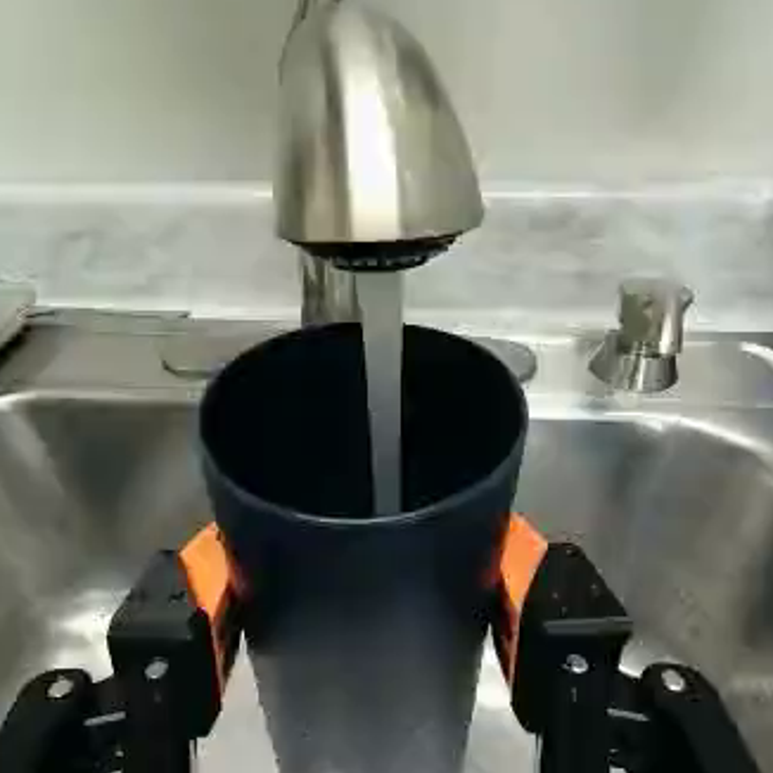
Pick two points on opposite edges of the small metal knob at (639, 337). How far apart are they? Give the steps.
Actual span ≈ 7.2 cm
Opposite edges: (628, 392), (651, 278)
Span in pixels = √((651 − 628)² + (392 − 278)²) = 116 px
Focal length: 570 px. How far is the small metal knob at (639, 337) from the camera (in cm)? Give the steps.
Distance from the camera = focal length × actual span / span in pixels = 570 × 7.2 / 116 = 35.4 cm
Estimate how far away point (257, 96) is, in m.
0.404
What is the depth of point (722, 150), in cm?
39.6
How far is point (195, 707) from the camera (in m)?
0.129
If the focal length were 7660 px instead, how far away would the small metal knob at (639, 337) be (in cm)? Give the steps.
Distance from the camera = focal length × actual span / span in pixels = 7660 × 7.2 / 116 = 475.4 cm
